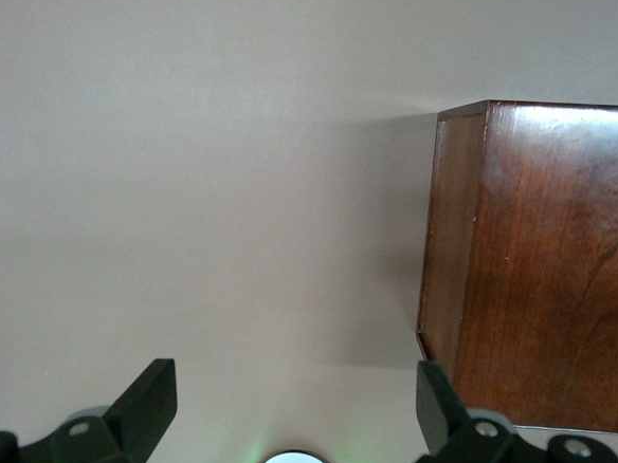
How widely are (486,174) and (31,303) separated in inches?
28.82

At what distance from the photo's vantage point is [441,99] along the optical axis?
57.6 cm

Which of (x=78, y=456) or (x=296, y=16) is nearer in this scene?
(x=78, y=456)

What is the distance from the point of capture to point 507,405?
440 mm

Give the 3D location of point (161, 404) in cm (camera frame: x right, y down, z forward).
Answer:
(-5.0, 5.8, 13.9)

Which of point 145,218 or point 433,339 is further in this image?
point 145,218

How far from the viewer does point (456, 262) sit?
0.455m

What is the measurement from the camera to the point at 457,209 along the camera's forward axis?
1.515 feet

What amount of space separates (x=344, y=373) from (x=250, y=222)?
0.295 m

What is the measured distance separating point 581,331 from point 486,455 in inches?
15.92

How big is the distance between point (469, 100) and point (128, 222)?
548 mm

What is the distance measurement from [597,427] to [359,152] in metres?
0.442

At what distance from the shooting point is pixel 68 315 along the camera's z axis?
2.297 feet

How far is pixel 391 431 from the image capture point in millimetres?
699

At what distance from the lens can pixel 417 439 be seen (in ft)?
2.290

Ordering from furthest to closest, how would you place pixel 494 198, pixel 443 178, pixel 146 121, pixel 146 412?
pixel 146 121, pixel 443 178, pixel 494 198, pixel 146 412

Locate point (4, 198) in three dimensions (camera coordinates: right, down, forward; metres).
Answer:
(-0.485, -0.053, 0.663)

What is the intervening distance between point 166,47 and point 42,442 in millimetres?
598

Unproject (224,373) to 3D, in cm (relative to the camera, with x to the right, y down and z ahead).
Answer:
(-14.2, 24.1, 70.0)

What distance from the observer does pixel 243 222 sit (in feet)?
2.100

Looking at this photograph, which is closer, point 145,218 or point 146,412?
point 146,412

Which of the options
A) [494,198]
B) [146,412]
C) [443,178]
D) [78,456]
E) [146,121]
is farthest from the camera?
[146,121]

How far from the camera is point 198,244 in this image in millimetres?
654
